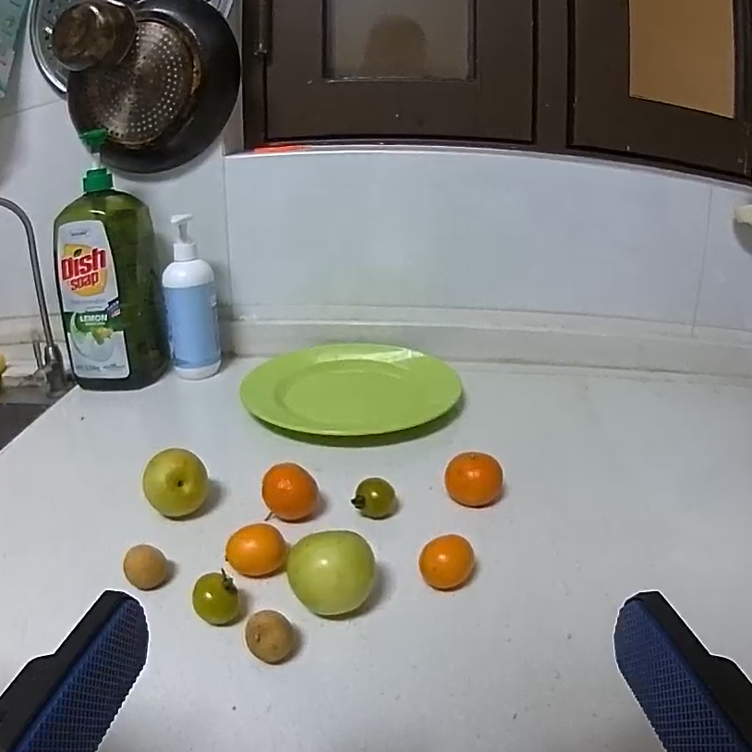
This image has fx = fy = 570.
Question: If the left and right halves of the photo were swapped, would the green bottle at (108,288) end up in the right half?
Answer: yes

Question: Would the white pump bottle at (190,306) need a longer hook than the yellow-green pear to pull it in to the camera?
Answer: yes

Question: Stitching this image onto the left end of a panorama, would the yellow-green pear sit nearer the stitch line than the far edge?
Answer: no

